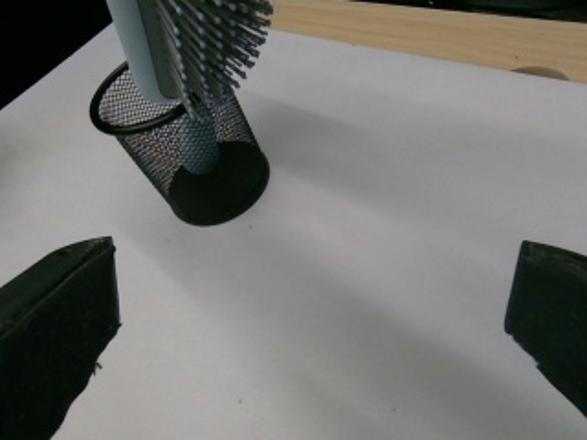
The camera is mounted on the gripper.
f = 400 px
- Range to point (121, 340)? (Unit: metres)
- Approximately 0.252 m
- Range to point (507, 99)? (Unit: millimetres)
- Approximately 279 mm
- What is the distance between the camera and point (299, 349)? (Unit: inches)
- Approximately 8.6 in
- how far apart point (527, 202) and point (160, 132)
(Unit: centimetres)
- Approximately 21.0 cm
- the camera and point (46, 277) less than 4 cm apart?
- No
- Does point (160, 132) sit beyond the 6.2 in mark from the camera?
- Yes
